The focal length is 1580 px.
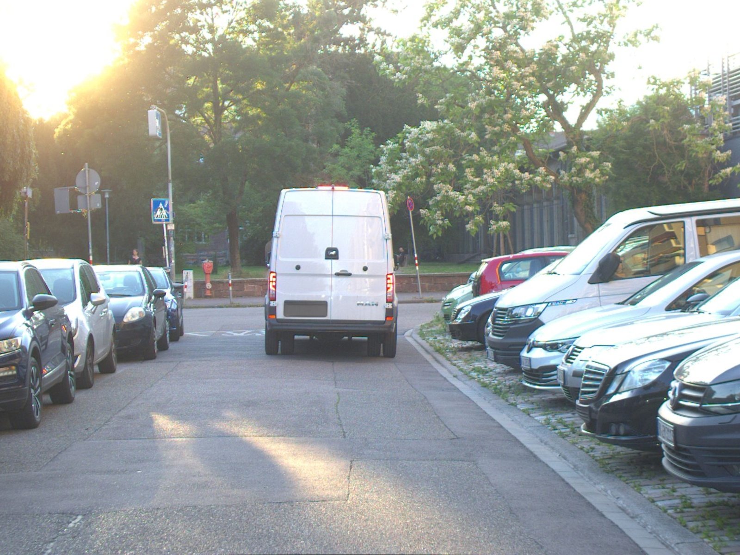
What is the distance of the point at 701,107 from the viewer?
6223 centimetres

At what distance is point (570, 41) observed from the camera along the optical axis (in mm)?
48953

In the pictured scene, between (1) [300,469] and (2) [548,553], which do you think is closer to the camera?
(2) [548,553]

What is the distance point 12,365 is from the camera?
45.5ft

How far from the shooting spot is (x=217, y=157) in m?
75.9

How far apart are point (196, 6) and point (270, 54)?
15.1 ft

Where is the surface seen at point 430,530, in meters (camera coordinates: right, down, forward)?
(0.34, 1.40, 8.82)

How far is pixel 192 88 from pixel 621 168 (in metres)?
23.7

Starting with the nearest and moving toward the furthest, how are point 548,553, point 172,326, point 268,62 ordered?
1. point 548,553
2. point 172,326
3. point 268,62

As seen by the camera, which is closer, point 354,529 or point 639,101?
point 354,529

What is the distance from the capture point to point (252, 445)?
12657 millimetres

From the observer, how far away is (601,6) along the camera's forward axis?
5066 centimetres

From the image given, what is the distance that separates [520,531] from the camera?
8.92m

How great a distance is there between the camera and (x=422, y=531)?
880 cm

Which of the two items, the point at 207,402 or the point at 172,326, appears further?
the point at 172,326

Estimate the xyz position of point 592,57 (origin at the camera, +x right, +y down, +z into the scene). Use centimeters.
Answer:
(678, -668, 4850)

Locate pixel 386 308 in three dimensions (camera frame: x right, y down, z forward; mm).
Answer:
(243, 452, 23490)

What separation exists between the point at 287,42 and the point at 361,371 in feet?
167

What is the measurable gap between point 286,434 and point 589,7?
3888 centimetres

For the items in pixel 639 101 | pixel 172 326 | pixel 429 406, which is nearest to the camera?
pixel 429 406

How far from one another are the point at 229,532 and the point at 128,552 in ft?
2.32

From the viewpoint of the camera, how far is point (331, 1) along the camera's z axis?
235 ft

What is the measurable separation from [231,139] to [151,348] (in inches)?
1937
